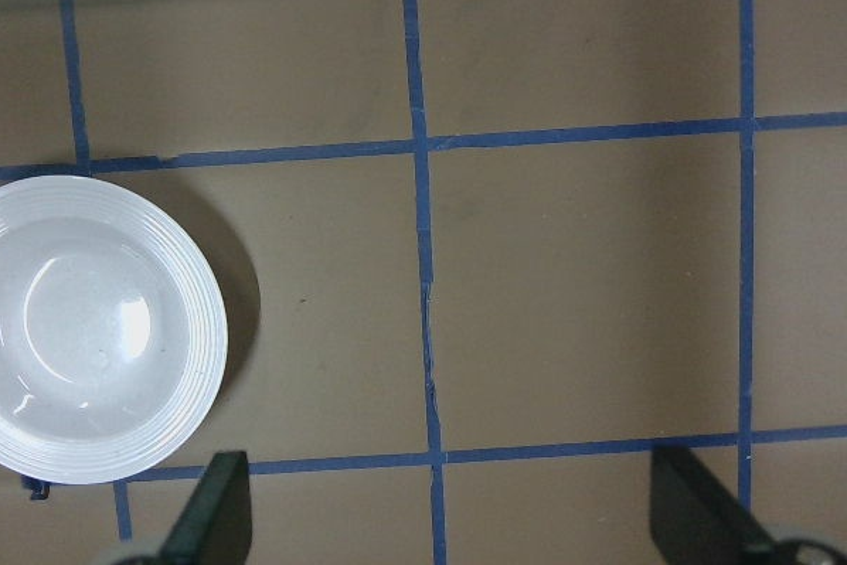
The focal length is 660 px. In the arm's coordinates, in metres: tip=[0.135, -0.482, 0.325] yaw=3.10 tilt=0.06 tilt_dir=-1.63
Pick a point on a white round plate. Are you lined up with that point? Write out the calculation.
White round plate: at (84, 320)
Spot straight below the gripper: (413, 278)
Offset right in the picture ~ -0.248 m
Offset up in the picture ~ -0.026 m
Picture right, in the arm's axes = (cos(yaw), sin(yaw)) = (cos(3.10), sin(3.10)) = (-0.999, 0.042)
Picture up, in the arm's axes = (-sin(yaw), cos(yaw)) = (-0.042, -0.999)
Move = offset right * picture right + offset up * picture up = -0.248 * (-0.999, 0.042) + (-0.026) * (-0.042, -0.999) = (0.249, 0.016) m
Target = tip + move = (0.135, -0.482) + (0.249, 0.016) = (0.384, -0.466) m
Length of the move = sqrt(0.249**2 + 0.016**2) = 0.250 m
Lined up (within 0.02 m)? 0.250 >= 0.02, so no
